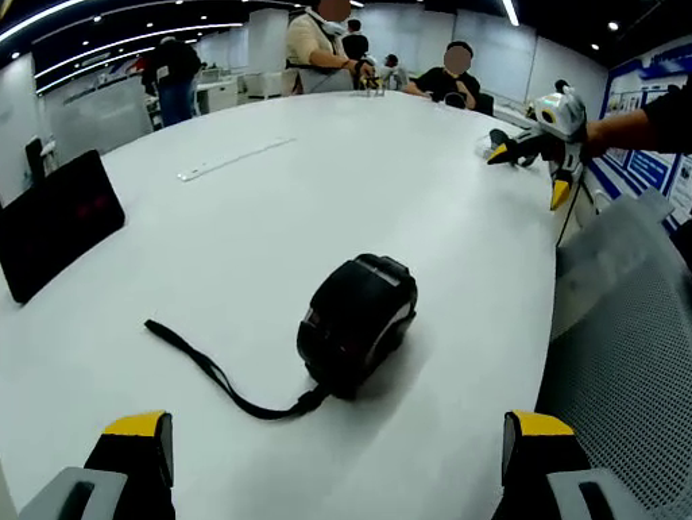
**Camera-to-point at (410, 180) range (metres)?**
0.501 m

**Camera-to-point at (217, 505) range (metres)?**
0.116 m

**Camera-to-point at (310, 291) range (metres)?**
0.275 m

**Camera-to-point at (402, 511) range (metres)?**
0.127 m

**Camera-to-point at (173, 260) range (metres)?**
0.292 m

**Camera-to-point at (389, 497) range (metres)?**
0.134 m

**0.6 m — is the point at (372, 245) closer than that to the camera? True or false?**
true

